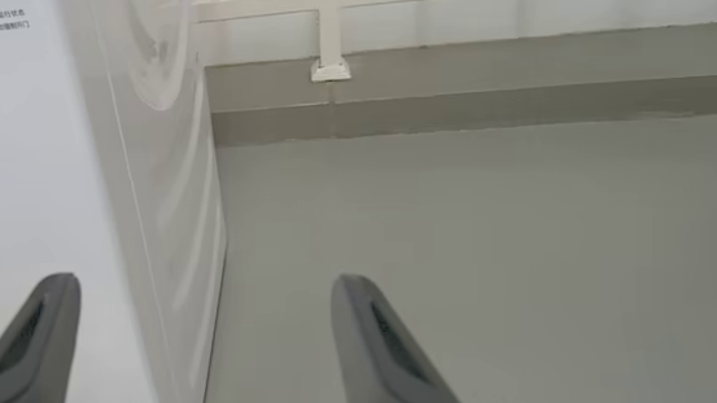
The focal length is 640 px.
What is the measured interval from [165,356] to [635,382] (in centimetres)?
45.7

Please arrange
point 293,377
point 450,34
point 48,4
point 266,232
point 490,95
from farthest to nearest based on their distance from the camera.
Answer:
point 450,34 > point 490,95 > point 266,232 > point 293,377 > point 48,4

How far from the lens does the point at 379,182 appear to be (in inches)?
39.80

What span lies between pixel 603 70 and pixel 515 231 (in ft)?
1.37

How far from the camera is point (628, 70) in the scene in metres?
1.17

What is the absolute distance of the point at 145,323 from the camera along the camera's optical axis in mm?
441

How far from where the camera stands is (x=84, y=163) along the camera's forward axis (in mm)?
347

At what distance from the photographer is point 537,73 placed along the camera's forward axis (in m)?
1.17

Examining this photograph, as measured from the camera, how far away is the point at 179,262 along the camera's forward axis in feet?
1.83

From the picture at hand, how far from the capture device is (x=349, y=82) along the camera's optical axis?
1.17 metres

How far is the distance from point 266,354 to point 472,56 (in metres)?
0.76

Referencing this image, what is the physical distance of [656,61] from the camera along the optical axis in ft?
3.90

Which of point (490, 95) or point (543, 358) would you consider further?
point (490, 95)

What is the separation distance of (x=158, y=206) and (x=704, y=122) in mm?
925

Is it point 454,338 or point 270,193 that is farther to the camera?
point 270,193

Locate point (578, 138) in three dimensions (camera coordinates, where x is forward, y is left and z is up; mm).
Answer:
(1098, -327, 99)

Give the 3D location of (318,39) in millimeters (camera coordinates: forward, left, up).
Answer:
(1202, 74, 302)

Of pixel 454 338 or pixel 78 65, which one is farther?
pixel 454 338

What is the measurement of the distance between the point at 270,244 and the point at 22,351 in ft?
2.65

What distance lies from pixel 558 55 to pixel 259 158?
0.56 metres

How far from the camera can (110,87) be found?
0.38 metres

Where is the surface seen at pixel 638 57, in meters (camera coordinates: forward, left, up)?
(1.210, -0.454, 0.243)

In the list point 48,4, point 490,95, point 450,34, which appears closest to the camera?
point 48,4
